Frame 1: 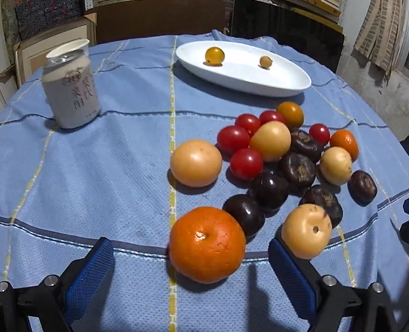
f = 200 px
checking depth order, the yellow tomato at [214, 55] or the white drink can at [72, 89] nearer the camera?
white drink can
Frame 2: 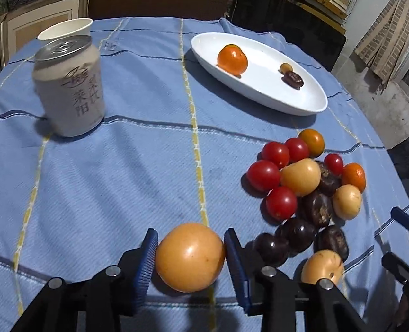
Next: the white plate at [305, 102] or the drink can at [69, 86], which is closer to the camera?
drink can
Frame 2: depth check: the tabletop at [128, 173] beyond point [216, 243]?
Yes
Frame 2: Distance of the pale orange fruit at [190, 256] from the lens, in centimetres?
9.6
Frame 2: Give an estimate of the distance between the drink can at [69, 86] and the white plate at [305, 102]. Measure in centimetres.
35.2
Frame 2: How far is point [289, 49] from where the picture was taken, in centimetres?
54.2
